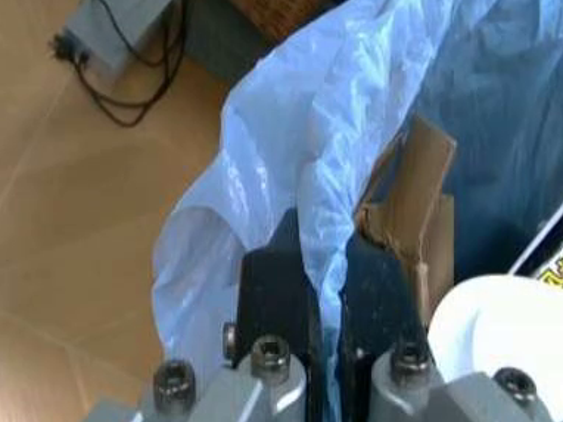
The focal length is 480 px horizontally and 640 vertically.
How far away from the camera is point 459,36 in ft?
0.499

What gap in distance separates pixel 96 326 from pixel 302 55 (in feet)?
2.632

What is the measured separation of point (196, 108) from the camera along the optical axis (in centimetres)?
110.7

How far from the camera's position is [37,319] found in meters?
0.804

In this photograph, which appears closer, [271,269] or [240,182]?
[271,269]

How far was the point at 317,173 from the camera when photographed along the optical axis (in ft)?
0.362

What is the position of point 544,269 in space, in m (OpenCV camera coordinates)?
(0.090, 0.015, 0.164)

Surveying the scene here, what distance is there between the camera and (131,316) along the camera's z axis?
0.874 m

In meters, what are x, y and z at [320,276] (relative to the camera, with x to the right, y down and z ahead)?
(0.009, 0.011, 0.107)

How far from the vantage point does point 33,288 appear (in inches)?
32.24

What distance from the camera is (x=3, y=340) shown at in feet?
2.529

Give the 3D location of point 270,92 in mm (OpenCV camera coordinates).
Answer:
(-3, -25, 136)

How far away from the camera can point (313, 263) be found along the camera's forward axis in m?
0.107

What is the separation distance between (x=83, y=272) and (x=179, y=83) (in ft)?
1.350

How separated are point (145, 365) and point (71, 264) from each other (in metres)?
0.192

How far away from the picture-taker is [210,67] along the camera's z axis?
3.785ft

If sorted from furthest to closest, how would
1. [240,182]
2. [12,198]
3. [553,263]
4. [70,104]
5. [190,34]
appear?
[190,34], [70,104], [12,198], [553,263], [240,182]

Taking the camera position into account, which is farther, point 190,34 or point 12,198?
point 190,34

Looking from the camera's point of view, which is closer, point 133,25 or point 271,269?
point 271,269

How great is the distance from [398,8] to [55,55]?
1.031 meters

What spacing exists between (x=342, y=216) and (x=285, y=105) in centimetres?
3.5

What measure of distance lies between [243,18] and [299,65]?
1042mm

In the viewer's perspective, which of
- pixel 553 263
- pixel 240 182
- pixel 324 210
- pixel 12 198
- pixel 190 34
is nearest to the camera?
pixel 324 210
